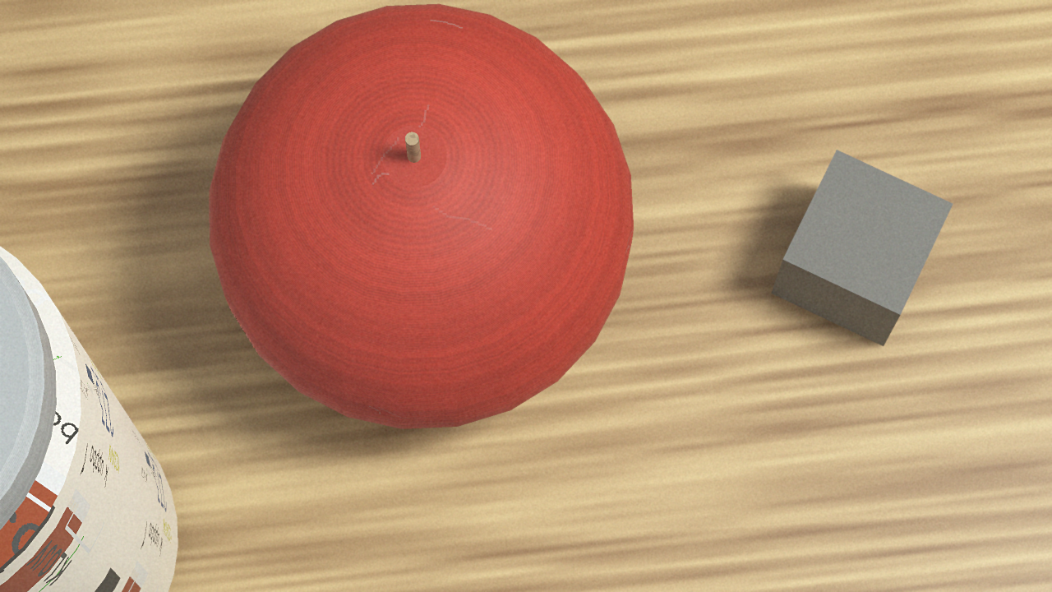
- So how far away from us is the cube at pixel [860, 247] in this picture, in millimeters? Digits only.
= 537
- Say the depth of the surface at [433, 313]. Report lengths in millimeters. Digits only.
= 489
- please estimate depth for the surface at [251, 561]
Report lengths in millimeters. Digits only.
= 547
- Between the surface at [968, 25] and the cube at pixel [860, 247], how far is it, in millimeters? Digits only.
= 70
